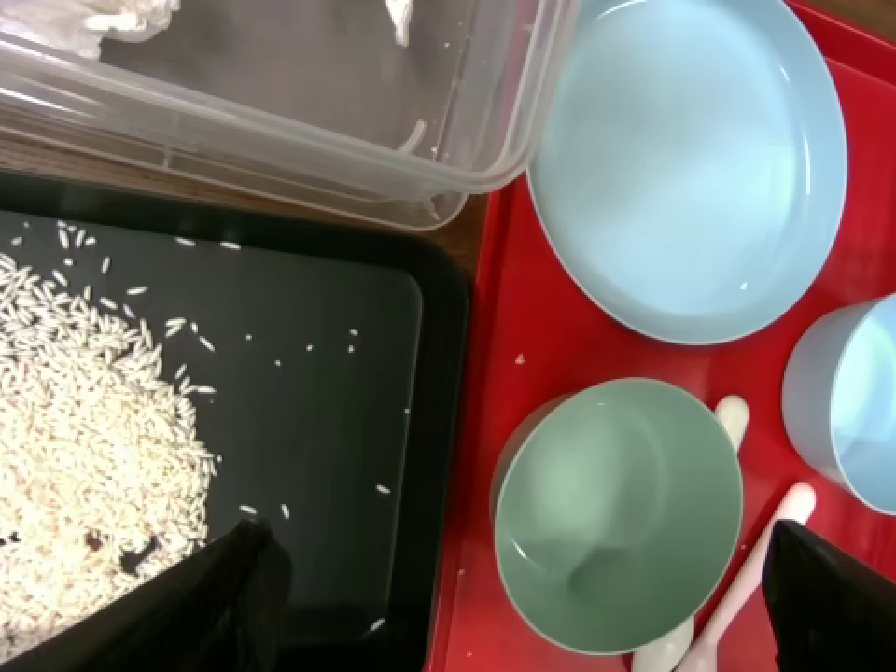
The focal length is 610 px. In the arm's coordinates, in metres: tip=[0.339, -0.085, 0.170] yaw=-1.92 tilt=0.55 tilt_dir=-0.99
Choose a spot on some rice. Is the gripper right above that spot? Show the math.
Rice: pixel (71, 465)
Spot straight below the gripper: (383, 403)
Offset right in the image: about -0.115 m
Offset up in the image: about -0.018 m
Image right, in the arm's axes = (cos(yaw), sin(yaw)) = (cos(-1.92), sin(-1.92)) = (-0.342, -0.940)
Image up, in the arm's axes = (-sin(yaw), cos(yaw)) = (0.940, -0.342)
Move = offset right * image right + offset up * image up = -0.115 * (-0.342, -0.940) + (-0.018) * (0.940, -0.342) = (0.022, 0.114) m
Goal = tip + move = (0.339, -0.085) + (0.022, 0.114) = (0.361, 0.029) m
Distance to move = sqrt(0.022^2 + 0.114^2) = 0.116 m
Lined up (within 0.02 m)? 0.116 >= 0.02, so no
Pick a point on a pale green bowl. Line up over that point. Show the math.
Pale green bowl: pixel (615, 503)
Spot straight below the gripper: (383, 403)
Offset right in the image: about 0.115 m
Offset up in the image: about -0.055 m
Image right, in the arm's axes = (cos(yaw), sin(yaw)) = (cos(-1.92), sin(-1.92)) = (-0.342, -0.940)
Image up, in the arm's axes = (-sin(yaw), cos(yaw)) = (0.940, -0.342)
Move = offset right * image right + offset up * image up = 0.115 * (-0.342, -0.940) + (-0.055) * (0.940, -0.342) = (-0.091, -0.089) m
Goal = tip + move = (0.339, -0.085) + (-0.091, -0.089) = (0.248, -0.174) m
Distance to move = sqrt((-0.091)^2 + (-0.089)^2) = 0.127 m
Already lined up (within 0.02 m)? 0.127 >= 0.02, so no
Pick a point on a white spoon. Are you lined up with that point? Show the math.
White spoon: pixel (798, 504)
Spot straight below the gripper: (383, 403)
Offset right in the image: about 0.228 m
Offset up in the image: about -0.066 m
Image right, in the arm's axes = (cos(yaw), sin(yaw)) = (cos(-1.92), sin(-1.92)) = (-0.342, -0.940)
Image up, in the arm's axes = (-sin(yaw), cos(yaw)) = (0.940, -0.342)
Move = offset right * image right + offset up * image up = 0.228 * (-0.342, -0.940) + (-0.066) * (0.940, -0.342) = (-0.140, -0.192) m
Goal = tip + move = (0.339, -0.085) + (-0.140, -0.192) = (0.199, -0.277) m
Distance to move = sqrt((-0.140)^2 + (-0.192)^2) = 0.238 m
Lined up (within 0.02 m)? 0.238 >= 0.02, so no
